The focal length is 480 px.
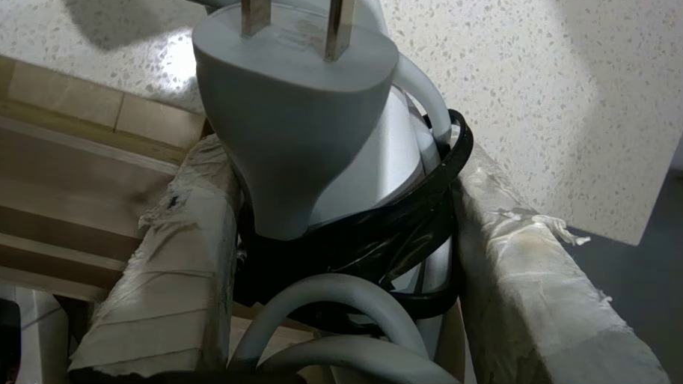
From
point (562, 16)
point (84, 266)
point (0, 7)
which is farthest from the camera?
point (84, 266)

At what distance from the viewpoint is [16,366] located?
859 millimetres

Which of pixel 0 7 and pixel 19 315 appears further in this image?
pixel 19 315

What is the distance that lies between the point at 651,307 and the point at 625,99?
915mm

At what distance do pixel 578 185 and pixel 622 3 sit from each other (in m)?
0.153

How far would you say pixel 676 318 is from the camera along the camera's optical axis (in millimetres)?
1098

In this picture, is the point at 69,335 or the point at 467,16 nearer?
the point at 467,16

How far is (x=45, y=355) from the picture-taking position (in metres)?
0.861

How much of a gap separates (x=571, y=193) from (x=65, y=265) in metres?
0.709

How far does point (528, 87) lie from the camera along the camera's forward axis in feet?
1.296

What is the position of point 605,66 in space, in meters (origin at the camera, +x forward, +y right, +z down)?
(0.412, 0.217, -0.104)

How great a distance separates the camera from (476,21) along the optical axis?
0.373 meters

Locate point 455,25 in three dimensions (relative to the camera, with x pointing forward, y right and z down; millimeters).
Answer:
(370, 86, -127)

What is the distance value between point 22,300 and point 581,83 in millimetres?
917

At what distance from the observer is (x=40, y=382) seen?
34.04 inches

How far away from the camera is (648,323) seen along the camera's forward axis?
1.141 metres

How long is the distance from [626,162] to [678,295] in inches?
33.60

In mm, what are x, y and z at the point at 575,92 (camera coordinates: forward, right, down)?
(407, 191, -82)

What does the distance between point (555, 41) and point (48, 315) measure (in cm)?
91.9

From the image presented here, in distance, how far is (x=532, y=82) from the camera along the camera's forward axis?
1.296 feet

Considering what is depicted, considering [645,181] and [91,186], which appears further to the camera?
[91,186]

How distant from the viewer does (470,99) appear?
1.259 ft

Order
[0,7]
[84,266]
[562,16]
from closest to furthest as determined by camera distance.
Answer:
1. [0,7]
2. [562,16]
3. [84,266]
